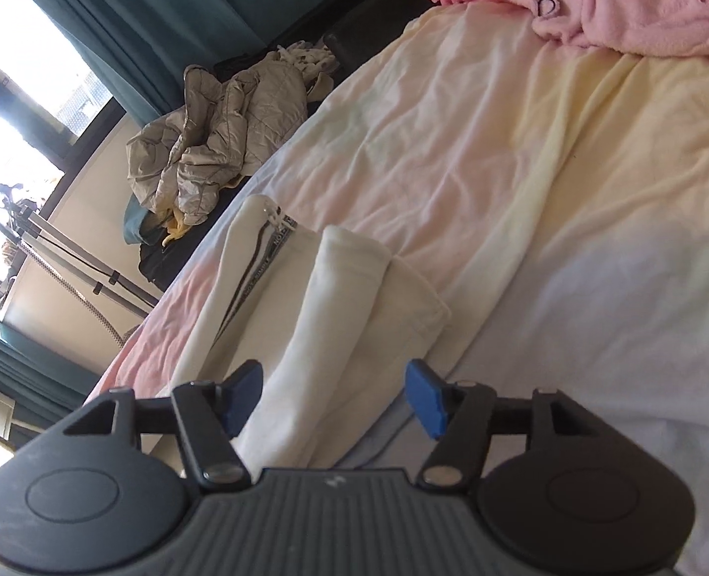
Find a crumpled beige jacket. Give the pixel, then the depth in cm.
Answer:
[213, 132], 92.2 cm

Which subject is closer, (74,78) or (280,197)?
(280,197)

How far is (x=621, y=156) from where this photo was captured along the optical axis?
0.685 feet

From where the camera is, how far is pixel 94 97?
1118 mm

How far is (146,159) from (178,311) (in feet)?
2.831

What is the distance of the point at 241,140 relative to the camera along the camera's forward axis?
0.911m

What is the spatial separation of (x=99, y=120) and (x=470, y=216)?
154.0cm

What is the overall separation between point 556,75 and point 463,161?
14.5cm

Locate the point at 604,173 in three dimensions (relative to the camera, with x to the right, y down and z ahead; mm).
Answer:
(182, -80, 213)

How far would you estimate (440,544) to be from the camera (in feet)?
0.138

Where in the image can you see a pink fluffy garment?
(613, 4)

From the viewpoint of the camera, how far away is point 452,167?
0.958ft

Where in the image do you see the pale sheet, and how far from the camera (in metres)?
(539, 181), 0.237 metres

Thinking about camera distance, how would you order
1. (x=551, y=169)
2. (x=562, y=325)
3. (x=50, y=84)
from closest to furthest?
(x=562, y=325) → (x=551, y=169) → (x=50, y=84)

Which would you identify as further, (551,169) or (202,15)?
(202,15)

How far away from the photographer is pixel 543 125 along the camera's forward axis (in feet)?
0.847

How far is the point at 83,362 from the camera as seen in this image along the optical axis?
143.8cm

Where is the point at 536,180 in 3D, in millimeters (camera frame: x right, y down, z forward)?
(133, -77, 239)

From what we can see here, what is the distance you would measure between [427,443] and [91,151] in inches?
63.52

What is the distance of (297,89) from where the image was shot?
91.8 cm
